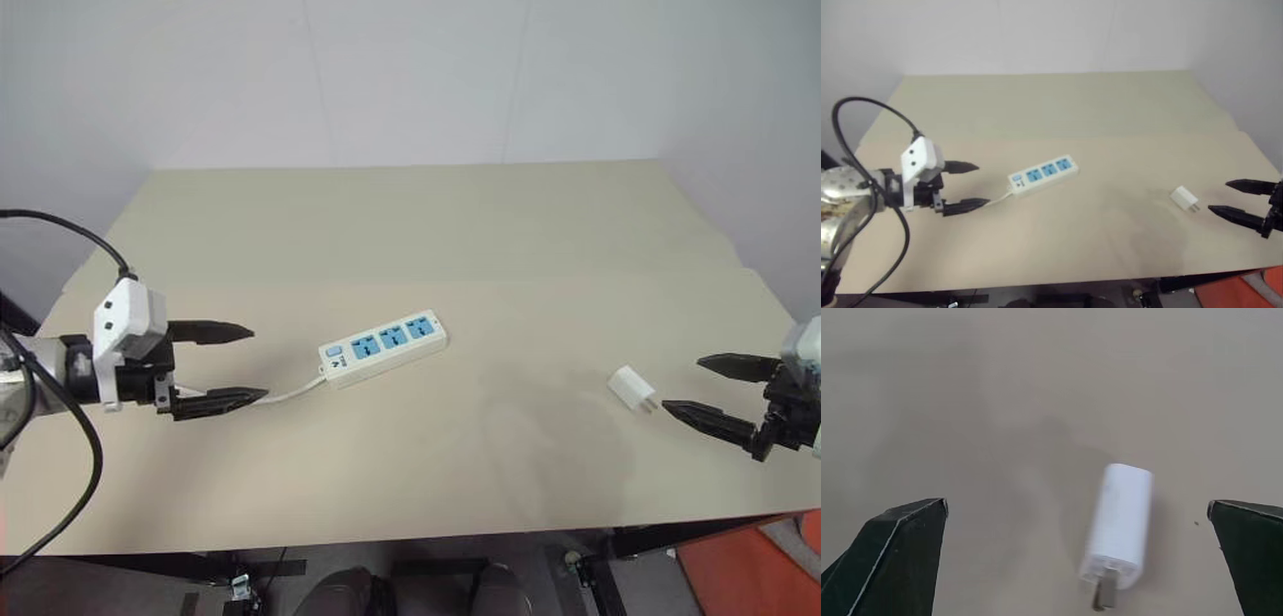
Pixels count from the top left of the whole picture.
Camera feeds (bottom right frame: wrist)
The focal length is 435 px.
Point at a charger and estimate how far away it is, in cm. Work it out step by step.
Pixel: (1118, 535)
Edge pixels: (1101, 610), (1136, 468)
Apparent size = √((1136 − 1101)² + (610 − 468)²) = 146 px
Physical size ≈ 6.2 cm
Distance from the camera = focal length × physical size / apparent size = 435 × 6.2 / 146 = 18.5 cm
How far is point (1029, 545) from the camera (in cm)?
19.9
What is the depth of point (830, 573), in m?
0.07
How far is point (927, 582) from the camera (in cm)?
8.8
